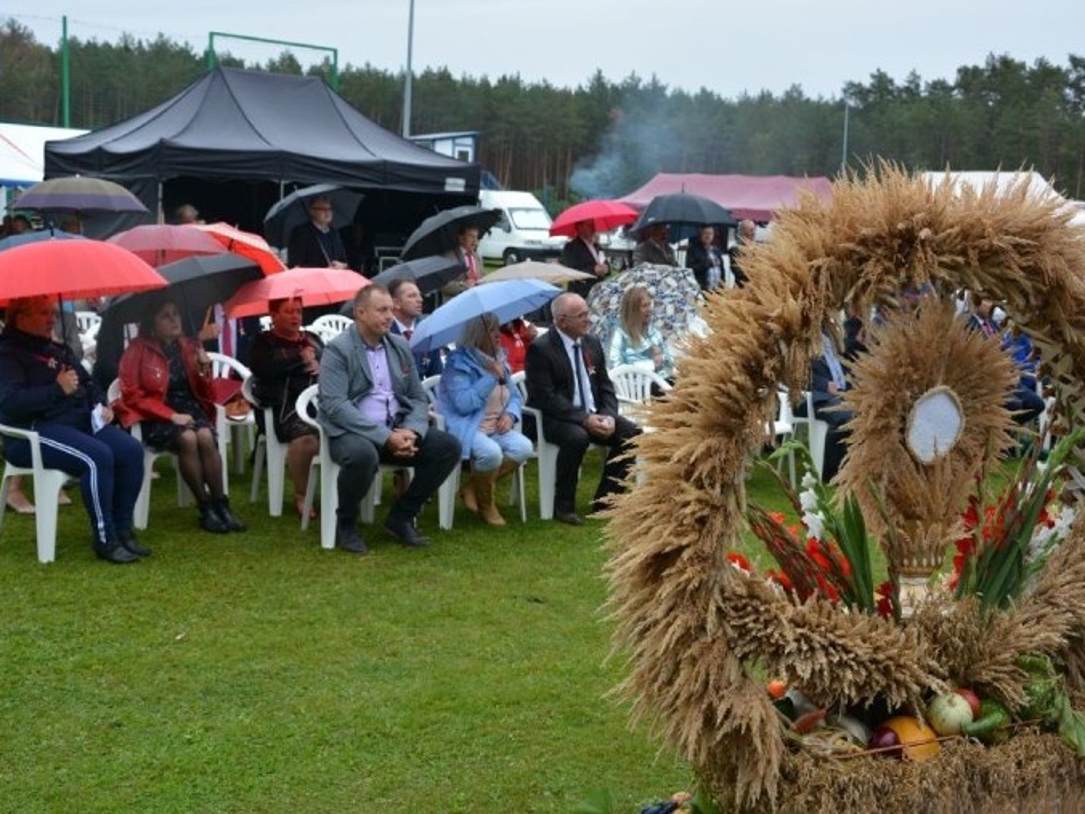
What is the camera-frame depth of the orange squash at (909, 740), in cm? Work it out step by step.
Edges: (896, 716), (925, 761)
True span parallel to the image plane ≈ 13.3 cm
Apparent span = √((925 - 896)² + (761 - 716)²) = 54 px
Focal length ≈ 1310 px
Distance = focal length × true span / apparent span = 1310 × 13.3 / 54 = 322.6 cm
